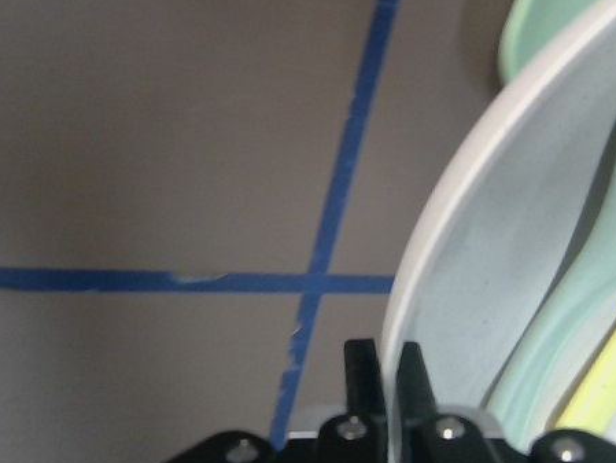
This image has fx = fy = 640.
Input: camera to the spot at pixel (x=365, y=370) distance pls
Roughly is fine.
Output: 14 centimeters
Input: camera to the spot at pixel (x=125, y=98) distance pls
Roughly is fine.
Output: 24 centimeters
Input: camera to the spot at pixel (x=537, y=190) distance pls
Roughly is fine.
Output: 17 centimeters
